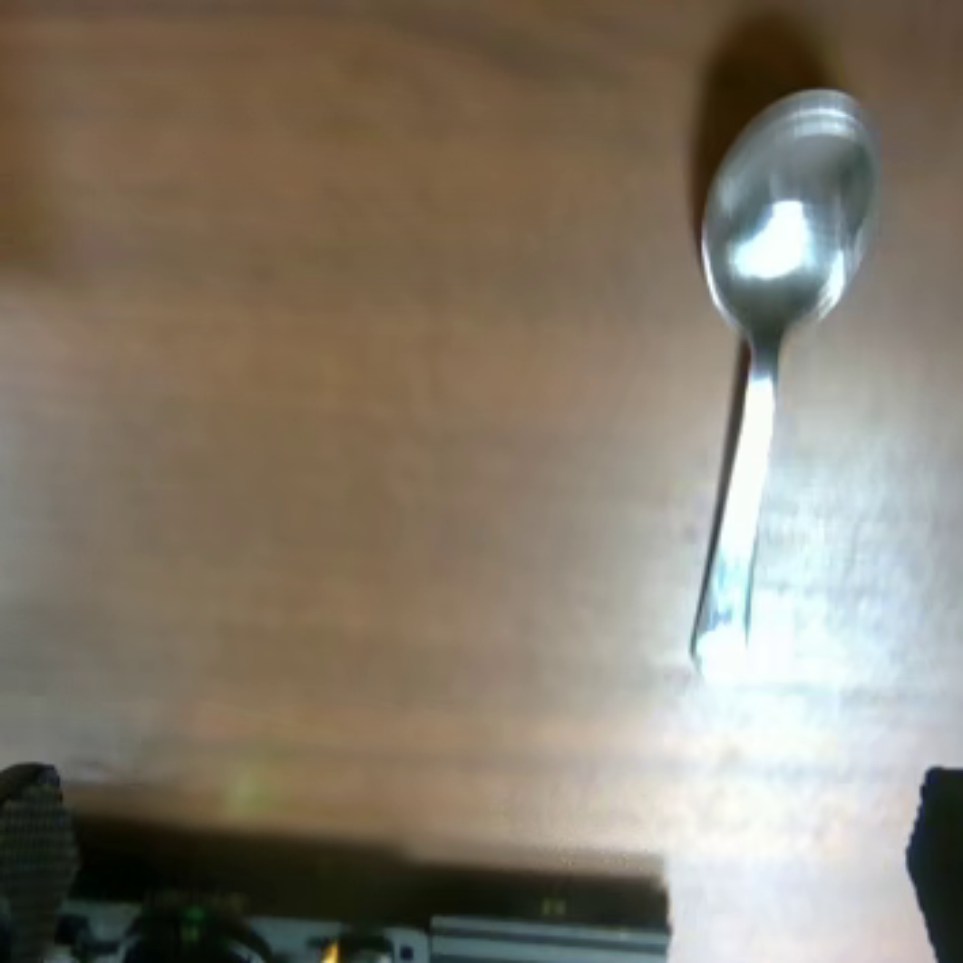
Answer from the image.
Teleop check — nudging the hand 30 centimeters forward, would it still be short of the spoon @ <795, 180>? No.
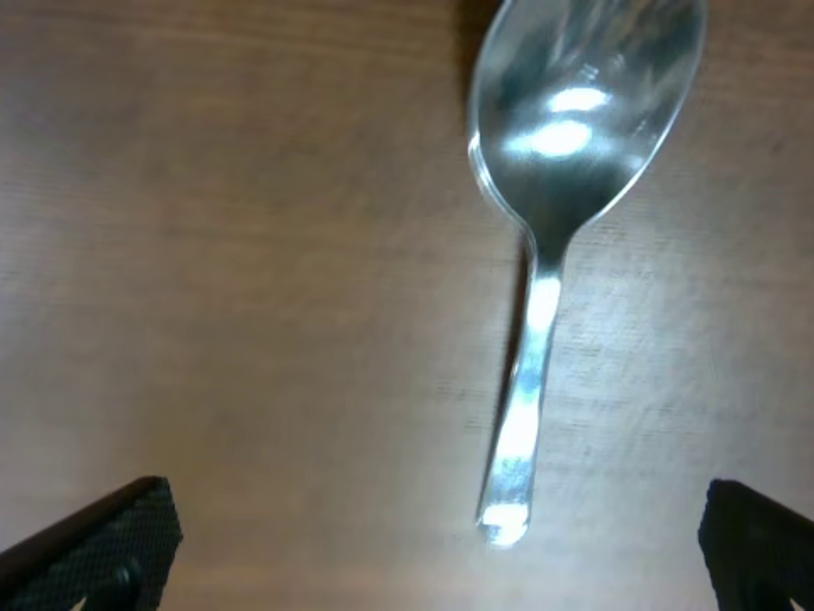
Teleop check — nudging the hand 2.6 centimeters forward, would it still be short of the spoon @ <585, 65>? Yes.
